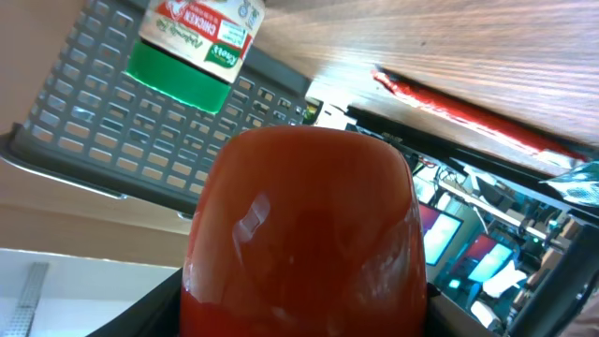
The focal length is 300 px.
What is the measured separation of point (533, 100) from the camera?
14.4cm

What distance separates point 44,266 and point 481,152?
2723 mm

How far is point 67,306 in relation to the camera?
218.8 cm

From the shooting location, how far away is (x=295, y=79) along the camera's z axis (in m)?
0.493

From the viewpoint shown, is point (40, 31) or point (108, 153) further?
point (40, 31)

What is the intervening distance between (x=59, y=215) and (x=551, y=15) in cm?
109.0

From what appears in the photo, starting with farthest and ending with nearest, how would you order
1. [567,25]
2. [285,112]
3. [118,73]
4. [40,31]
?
[40,31] > [285,112] > [118,73] > [567,25]

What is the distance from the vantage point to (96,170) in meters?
0.416

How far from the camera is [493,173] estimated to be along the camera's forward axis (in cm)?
32.8

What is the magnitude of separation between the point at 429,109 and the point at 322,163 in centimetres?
17.3

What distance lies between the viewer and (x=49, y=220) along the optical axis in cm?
84.2

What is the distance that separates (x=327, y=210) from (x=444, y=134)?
34.3cm

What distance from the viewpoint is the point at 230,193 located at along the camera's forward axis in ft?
0.239

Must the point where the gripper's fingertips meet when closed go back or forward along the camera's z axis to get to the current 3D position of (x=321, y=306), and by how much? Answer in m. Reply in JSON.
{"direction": "back", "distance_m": 0.031}

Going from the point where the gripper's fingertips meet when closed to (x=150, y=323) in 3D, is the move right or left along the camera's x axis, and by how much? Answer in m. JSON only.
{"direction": "left", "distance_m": 0.031}

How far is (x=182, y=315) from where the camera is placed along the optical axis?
7.6cm

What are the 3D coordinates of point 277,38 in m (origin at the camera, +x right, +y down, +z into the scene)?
(-0.019, -0.130, 0.306)

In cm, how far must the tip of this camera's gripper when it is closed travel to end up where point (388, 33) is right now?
12.7

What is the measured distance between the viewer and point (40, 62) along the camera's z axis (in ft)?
2.181

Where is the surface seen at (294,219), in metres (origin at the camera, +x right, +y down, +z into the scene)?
(0.000, 0.012, 0.067)

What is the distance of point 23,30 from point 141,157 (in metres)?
0.497

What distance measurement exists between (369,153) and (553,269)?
0.319 meters

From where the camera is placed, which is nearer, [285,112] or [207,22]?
[207,22]

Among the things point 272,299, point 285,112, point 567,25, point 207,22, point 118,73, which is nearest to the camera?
point 272,299

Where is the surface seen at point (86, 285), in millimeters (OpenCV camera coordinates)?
(-1575, 881, 2254)

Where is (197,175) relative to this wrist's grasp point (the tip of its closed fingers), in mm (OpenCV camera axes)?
(-152, -23, 373)
